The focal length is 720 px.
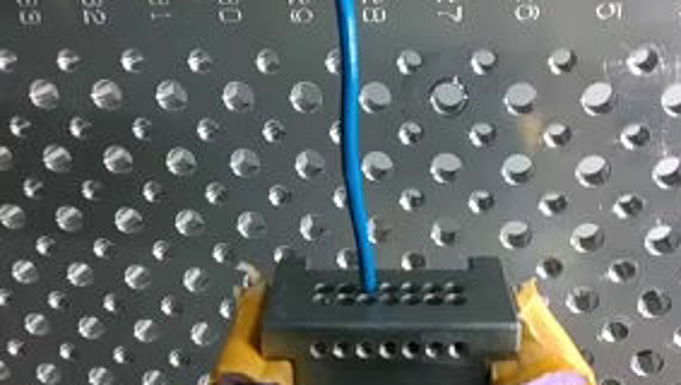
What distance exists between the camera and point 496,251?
21.1 cm

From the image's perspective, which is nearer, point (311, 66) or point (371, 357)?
point (371, 357)

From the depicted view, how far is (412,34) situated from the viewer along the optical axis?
0.636 ft

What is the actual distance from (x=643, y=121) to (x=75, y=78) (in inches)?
6.35

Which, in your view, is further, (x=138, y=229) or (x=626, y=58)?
(x=138, y=229)

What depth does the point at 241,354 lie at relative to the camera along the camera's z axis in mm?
116

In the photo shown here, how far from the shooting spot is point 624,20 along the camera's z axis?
18.2 centimetres

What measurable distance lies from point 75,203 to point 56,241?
17 millimetres

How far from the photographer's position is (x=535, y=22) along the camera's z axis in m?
0.186

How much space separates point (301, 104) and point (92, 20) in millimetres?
64

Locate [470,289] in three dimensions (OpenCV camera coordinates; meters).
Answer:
(0.021, 0.016, 0.118)

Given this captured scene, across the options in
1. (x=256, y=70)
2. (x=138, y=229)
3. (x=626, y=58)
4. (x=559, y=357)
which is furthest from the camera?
(x=138, y=229)

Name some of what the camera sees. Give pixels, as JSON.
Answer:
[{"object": "blue cable", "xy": [352, 119]}]

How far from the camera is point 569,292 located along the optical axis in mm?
210

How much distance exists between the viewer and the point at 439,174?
20.6cm

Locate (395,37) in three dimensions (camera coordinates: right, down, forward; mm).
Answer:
(15, -42, 195)

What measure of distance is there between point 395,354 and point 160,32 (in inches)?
5.23

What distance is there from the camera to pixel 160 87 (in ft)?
0.703
